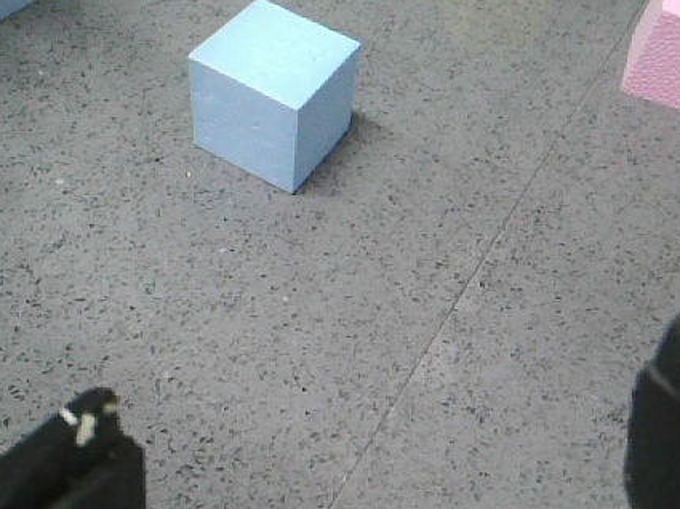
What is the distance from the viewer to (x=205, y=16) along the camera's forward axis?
1.552 feet

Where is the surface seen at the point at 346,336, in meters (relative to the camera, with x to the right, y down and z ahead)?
(0.003, 0.036, 0.349)

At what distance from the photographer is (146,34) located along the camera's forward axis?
0.457 metres

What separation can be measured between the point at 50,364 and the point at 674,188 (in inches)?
12.95

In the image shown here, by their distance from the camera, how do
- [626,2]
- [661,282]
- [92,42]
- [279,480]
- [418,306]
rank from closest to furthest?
[279,480] < [418,306] < [661,282] < [92,42] < [626,2]

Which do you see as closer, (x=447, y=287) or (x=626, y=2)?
(x=447, y=287)

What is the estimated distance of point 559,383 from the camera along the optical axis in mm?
347

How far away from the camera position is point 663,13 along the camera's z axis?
0.430 meters

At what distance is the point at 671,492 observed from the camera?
0.100m

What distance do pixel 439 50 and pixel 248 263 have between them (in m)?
0.200

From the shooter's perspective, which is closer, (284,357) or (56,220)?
(284,357)

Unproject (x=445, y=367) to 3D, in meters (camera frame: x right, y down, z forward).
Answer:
(0.046, 0.049, 0.346)

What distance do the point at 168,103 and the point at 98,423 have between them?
0.344 m

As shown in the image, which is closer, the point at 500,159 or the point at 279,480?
the point at 279,480

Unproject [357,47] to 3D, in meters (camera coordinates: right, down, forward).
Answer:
(0.009, -0.101, 0.380)

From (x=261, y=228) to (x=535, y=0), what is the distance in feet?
0.894

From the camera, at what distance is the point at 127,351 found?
334mm

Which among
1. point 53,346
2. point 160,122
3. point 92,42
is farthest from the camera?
point 92,42

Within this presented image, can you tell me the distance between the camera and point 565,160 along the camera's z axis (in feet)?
1.423

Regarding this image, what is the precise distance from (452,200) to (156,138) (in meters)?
0.156

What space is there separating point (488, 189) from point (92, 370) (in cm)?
21.5

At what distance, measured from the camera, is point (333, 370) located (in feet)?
1.112

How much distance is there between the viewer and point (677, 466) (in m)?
0.098
